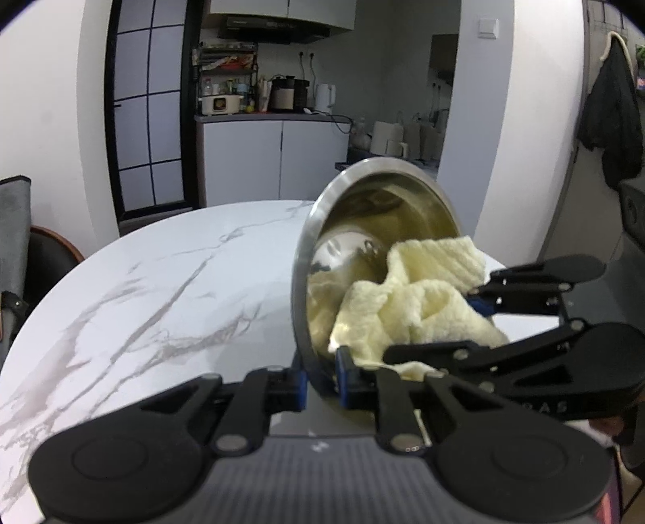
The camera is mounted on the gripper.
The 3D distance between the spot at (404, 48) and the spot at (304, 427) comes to 268.4 cm.
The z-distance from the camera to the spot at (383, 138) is 184.8 cm.
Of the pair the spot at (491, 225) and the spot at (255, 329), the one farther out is the spot at (491, 225).
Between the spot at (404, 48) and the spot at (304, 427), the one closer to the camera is the spot at (304, 427).
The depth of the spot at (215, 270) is 28.4 cm.
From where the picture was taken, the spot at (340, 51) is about 183.4 cm away.
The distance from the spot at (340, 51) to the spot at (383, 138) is 90.1 cm.
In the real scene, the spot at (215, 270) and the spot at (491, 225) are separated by 109.4 cm, point to point.
